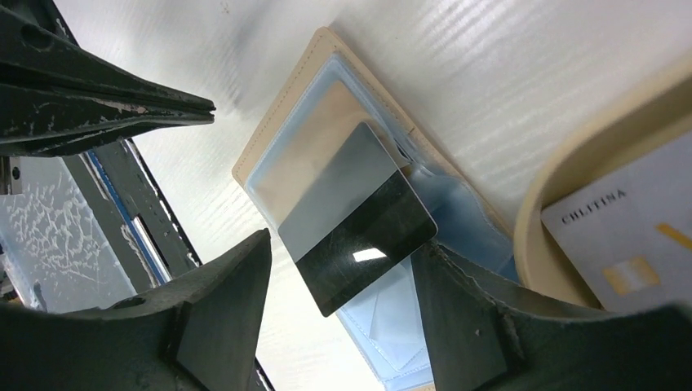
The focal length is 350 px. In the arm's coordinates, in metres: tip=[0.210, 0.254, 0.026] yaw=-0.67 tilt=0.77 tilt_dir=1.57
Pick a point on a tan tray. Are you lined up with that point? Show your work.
Tan tray: at (647, 120)
Spot straight below the gripper: (349, 230)
Offset right in the picture ≈ 0.093 m
Offset up in the picture ≈ 0.052 m
Picture right, in the arm's axes = (cos(yaw), sin(yaw)) = (cos(-0.67), sin(-0.67)) = (0.784, -0.621)
Picture up, in the arm's axes = (-sin(yaw), cos(yaw)) = (0.621, 0.784)
Move = offset right · picture right + offset up · picture up = 0.093 · (0.784, -0.621) + 0.052 · (0.621, 0.784) = (0.105, -0.017) m
Goal = tip + move = (0.210, 0.254) + (0.105, -0.017) = (0.315, 0.237) m
Length of the move = √(0.105² + (-0.017)²) = 0.106 m
Lined up (within 0.02 m)? 0.106 ≥ 0.02, so no
